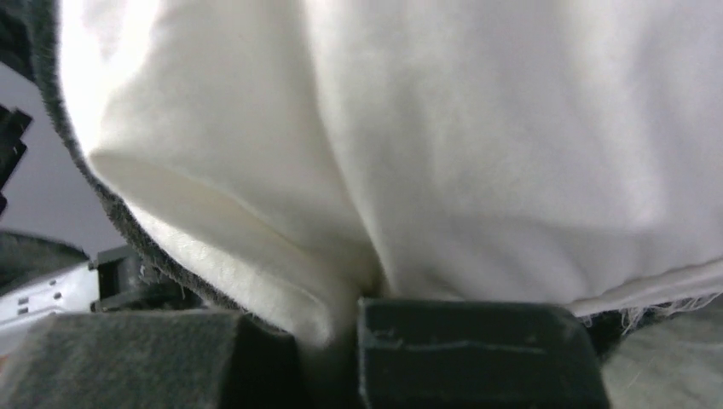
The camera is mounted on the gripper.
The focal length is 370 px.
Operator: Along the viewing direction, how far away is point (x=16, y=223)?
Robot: ~56.1 cm.
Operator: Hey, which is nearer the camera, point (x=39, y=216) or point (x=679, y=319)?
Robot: Point (x=679, y=319).
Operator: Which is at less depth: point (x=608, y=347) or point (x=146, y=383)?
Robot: Point (x=146, y=383).
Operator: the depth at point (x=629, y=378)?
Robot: ~20.6 cm.
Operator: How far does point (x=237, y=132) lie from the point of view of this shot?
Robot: ~8.3 cm.
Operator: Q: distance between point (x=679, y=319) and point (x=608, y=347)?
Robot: ~3.8 cm.
